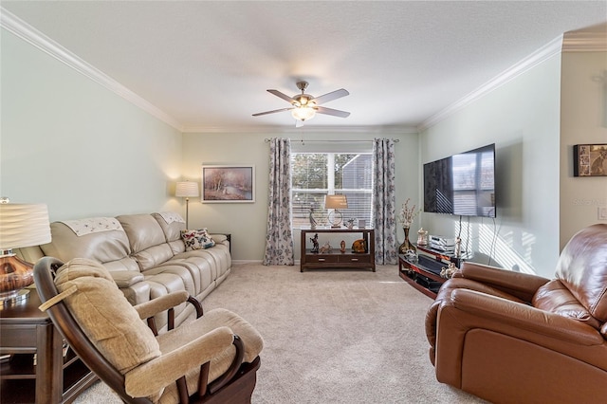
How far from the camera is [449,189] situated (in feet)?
11.4

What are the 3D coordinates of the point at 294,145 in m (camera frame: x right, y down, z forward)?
(-0.17, -1.08, 4.92)

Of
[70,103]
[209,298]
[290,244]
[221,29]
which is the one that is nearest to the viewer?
[221,29]

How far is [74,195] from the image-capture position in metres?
2.54

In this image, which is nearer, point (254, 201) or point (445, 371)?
point (445, 371)

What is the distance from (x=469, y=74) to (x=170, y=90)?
3.52 m

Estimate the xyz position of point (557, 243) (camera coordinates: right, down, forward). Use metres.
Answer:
(2.25, 0.37, 2.27)

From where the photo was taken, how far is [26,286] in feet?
5.27

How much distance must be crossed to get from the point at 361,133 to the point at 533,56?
273 cm

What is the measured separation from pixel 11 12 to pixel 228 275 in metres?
3.42

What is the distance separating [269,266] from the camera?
4570 mm

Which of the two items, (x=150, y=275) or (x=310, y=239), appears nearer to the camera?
(x=150, y=275)

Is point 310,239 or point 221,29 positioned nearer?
point 221,29

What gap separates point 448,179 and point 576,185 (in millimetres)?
1316

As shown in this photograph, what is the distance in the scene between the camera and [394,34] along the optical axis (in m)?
2.11

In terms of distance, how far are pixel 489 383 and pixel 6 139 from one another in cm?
366

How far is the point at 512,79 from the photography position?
274 centimetres

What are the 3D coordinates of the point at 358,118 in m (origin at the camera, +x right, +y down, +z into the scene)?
(0.94, -1.42, 4.33)

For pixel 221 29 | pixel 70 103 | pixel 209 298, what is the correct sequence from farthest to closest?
1. pixel 209 298
2. pixel 70 103
3. pixel 221 29

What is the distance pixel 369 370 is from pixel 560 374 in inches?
40.8

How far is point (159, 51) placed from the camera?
7.66ft

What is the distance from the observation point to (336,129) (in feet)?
16.0

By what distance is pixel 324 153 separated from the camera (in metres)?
4.95
